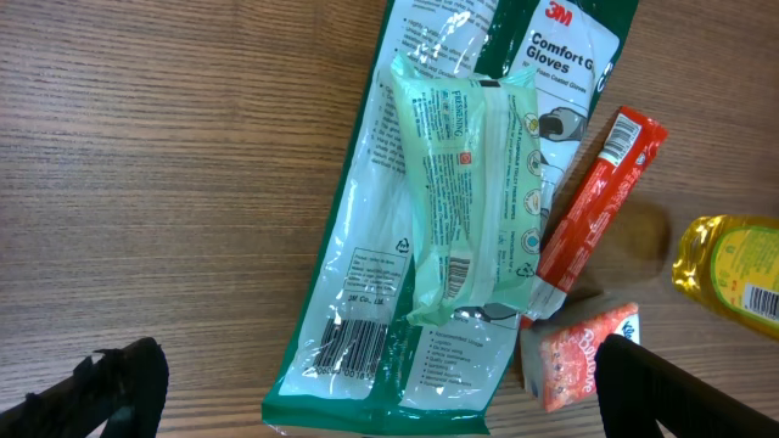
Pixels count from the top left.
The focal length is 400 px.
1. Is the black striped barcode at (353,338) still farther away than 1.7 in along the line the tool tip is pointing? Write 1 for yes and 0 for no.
1
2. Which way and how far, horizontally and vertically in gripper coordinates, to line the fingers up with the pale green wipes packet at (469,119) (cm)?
3.6 cm to the right, 3.4 cm up
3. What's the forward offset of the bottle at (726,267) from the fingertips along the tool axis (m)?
around 0.120 m
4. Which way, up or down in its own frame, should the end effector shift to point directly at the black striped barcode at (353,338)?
down
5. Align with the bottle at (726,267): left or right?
right
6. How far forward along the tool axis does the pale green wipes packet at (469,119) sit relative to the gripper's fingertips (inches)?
around 4.3 in
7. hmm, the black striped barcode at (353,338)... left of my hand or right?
left
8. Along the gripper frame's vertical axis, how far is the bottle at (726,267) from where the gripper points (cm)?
5.1 cm down
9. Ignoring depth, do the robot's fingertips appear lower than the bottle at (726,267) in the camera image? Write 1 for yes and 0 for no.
1
